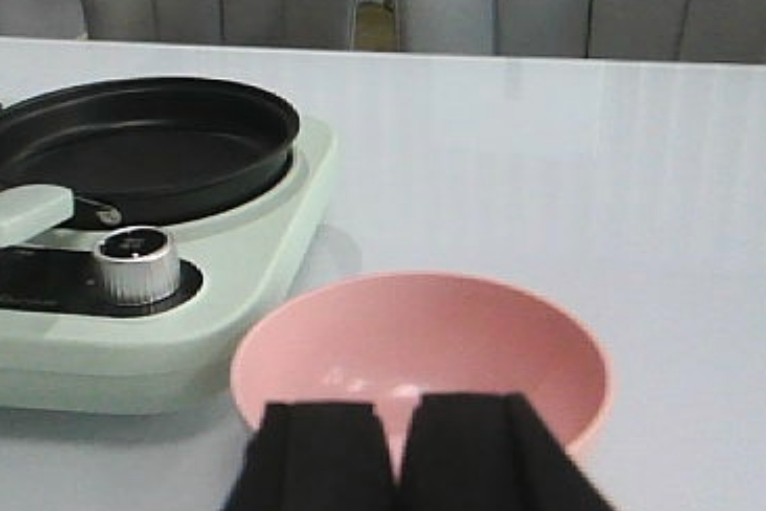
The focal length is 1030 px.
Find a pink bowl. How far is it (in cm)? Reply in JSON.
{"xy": [386, 340], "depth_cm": 41.3}
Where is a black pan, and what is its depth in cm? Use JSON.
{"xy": [158, 151], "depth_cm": 55.6}
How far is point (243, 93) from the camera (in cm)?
57.9
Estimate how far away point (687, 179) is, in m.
0.657
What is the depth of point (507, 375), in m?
0.401
